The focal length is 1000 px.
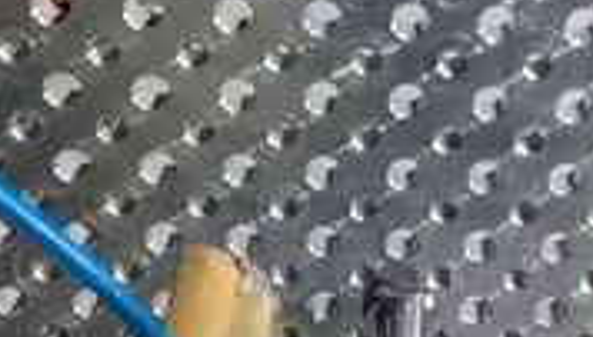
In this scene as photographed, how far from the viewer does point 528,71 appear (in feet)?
0.748

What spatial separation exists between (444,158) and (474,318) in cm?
5.0

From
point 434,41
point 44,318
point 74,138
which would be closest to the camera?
point 434,41

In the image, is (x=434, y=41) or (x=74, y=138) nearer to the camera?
(x=434, y=41)

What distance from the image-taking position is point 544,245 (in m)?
0.250

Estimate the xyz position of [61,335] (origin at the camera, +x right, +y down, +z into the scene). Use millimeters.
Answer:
(-61, 44, 277)

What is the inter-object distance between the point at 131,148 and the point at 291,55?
0.149ft

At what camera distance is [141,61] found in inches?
9.28

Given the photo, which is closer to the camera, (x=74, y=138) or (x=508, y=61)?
(x=508, y=61)

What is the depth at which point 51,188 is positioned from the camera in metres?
0.254

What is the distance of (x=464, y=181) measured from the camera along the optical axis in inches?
9.56

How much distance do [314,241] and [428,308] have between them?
0.035m

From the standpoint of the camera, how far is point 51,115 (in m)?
0.244

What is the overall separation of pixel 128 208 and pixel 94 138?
20mm

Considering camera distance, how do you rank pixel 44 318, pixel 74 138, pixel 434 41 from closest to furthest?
1. pixel 434 41
2. pixel 74 138
3. pixel 44 318

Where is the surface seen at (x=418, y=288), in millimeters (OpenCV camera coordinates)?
(31, 31, 258)

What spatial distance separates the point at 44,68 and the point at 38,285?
6.0cm

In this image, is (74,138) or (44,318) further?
(44,318)

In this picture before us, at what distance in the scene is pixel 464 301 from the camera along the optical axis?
0.854 feet

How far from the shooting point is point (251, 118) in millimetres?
240

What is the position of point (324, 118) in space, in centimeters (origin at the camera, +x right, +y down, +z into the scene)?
(0.7, -1.2, 23.8)

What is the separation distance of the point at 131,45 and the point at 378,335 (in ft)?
0.302

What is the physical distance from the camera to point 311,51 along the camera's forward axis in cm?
23.0
